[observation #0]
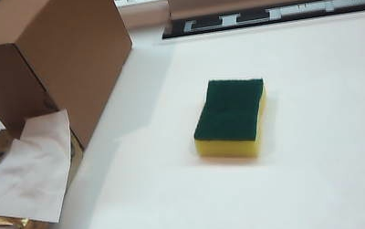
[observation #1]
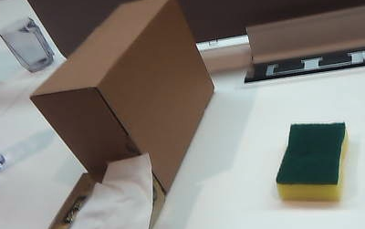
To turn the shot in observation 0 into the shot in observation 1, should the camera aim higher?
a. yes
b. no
a.
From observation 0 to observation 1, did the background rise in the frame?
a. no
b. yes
a.
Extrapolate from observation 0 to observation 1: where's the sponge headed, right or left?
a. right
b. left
a.
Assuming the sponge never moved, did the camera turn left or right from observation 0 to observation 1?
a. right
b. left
b.
